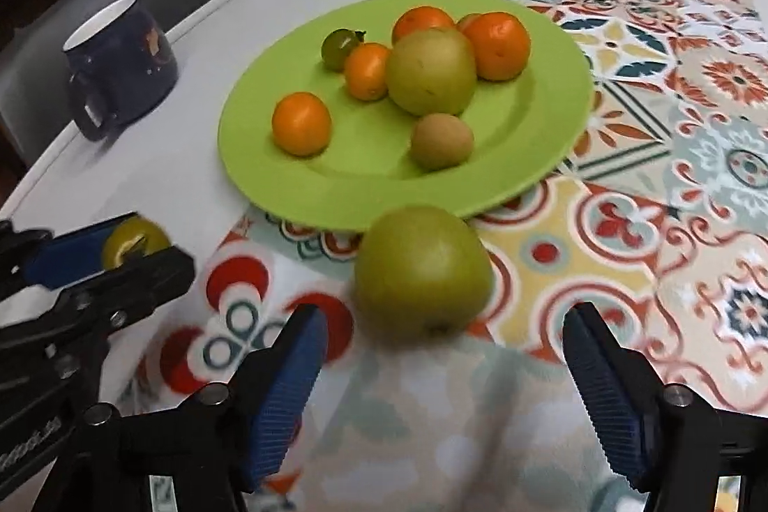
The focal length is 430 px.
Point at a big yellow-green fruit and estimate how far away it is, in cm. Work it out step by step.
Location: (421, 267)
Edge pixels: (354, 282), (490, 263)
Size in the image = √((490 − 354)² + (282 − 263)²) = 137 px
True size ≈ 4.5 cm
Distance = focal length × true size ÷ size in the image = 430 × 4.5 ÷ 137 = 14.1 cm
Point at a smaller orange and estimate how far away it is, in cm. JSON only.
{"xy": [300, 116], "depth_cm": 20.4}
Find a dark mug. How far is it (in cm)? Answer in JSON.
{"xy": [123, 65], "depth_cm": 24.6}
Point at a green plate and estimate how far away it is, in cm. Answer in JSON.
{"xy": [526, 123], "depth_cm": 21.1}
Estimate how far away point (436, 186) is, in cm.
18.7
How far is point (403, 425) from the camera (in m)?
0.138
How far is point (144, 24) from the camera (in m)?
0.254
